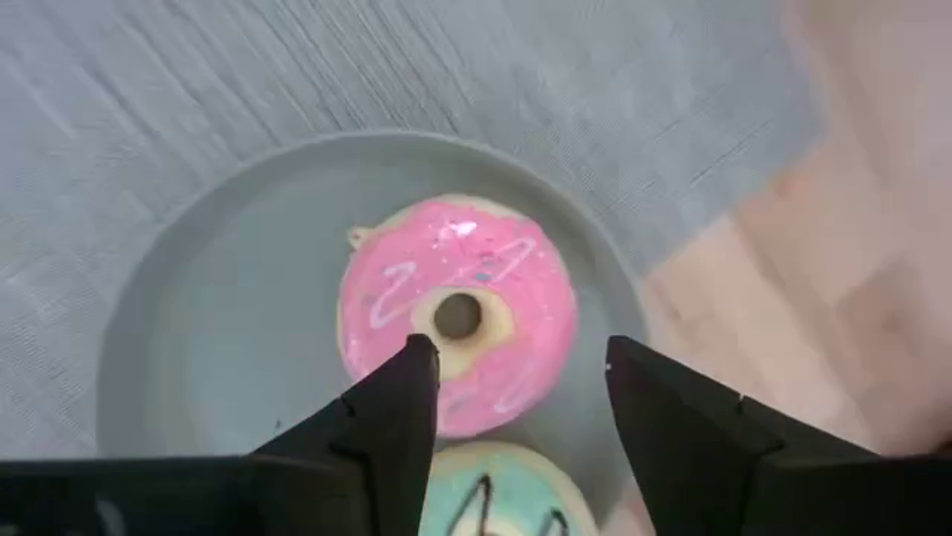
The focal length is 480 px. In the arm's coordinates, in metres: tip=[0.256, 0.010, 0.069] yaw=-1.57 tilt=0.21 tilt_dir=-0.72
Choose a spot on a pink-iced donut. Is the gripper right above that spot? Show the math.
Pink-iced donut: at (457, 276)
Spot straight below the gripper: (491, 302)
Gap right in the picture ≈ -0.011 m
Gap up in the picture ≈ 0.009 m
Picture right, in the arm's axes = (cos(yaw), sin(yaw)) = (cos(-1.57), sin(-1.57)) = (0.001, -1.000)
Picture up, in the arm's axes = (-sin(yaw), cos(yaw)) = (1.000, 0.001)
Move = gap right × picture right + gap up × picture up = -0.011 × (0.001, -1.000) + 0.009 × (1.000, 0.001) = (0.009, 0.011) m
Target = tip + move = (0.256, 0.010) + (0.009, 0.011) = (0.265, 0.021) m
Length of the move = √(0.009² + 0.011²) = 0.014 m
Lined up (within 0.02 m)? 0.014 < 0.02, so yes
